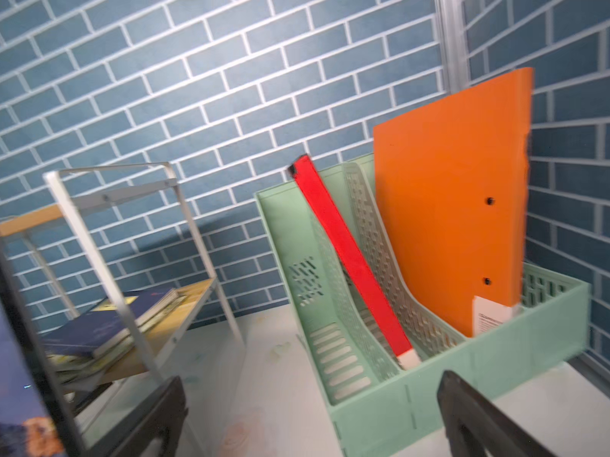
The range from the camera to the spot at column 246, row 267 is 63.8 centimetres.
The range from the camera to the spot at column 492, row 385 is 28.7 centimetres.
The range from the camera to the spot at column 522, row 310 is 29.3 centimetres.
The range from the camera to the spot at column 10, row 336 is 13.4 centimetres.
